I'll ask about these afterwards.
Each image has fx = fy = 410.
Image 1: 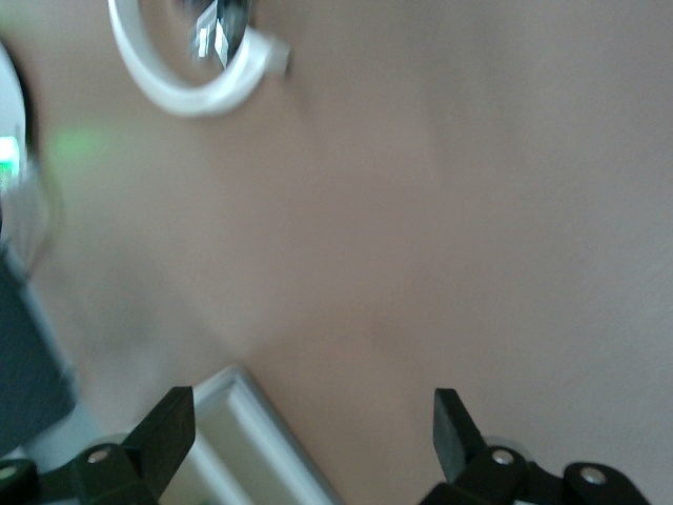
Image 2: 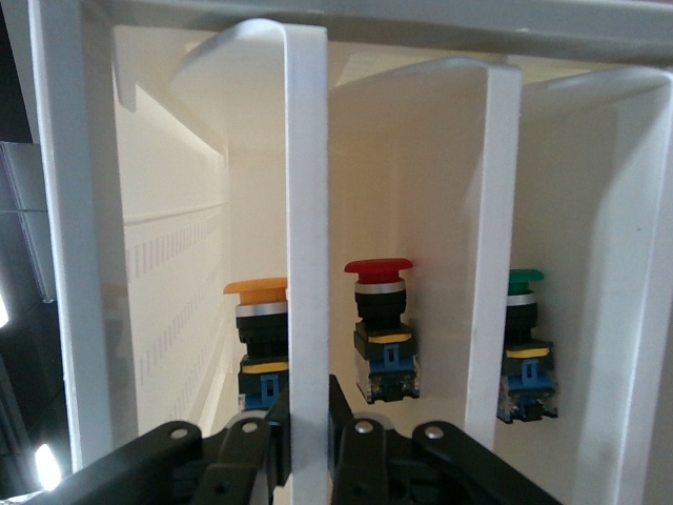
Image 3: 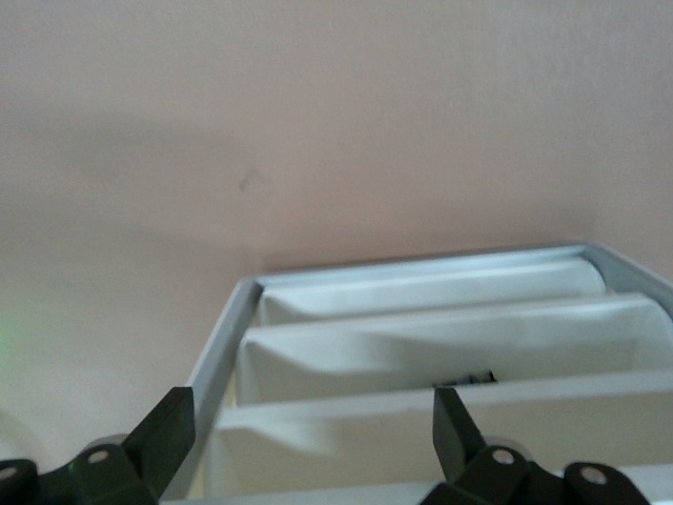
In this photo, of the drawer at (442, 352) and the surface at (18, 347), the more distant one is the surface at (18, 347).
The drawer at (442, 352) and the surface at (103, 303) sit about 0.289 meters from each other.
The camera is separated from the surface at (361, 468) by 0.208 meters.
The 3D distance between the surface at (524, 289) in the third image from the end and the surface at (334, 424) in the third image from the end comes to 0.242 meters.
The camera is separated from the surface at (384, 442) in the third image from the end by 0.392 meters.
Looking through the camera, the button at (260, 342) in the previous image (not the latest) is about 0.214 meters away.
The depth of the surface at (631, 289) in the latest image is 0.268 meters.
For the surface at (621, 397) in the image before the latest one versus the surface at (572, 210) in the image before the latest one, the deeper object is the surface at (572, 210) in the image before the latest one.
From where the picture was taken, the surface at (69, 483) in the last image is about 0.098 meters away.
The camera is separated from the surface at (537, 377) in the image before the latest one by 0.212 meters.
